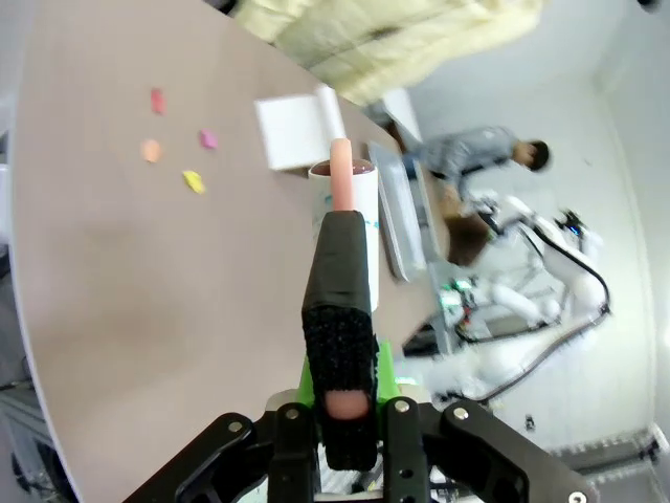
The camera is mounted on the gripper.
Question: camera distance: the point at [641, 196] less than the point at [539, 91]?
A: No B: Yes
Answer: B: Yes

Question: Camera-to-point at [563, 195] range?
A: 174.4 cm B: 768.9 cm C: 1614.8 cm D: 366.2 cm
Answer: D: 366.2 cm

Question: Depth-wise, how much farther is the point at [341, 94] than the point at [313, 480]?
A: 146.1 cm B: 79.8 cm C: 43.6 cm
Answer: B: 79.8 cm

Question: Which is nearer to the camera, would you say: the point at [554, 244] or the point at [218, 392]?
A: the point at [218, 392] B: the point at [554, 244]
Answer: A: the point at [218, 392]

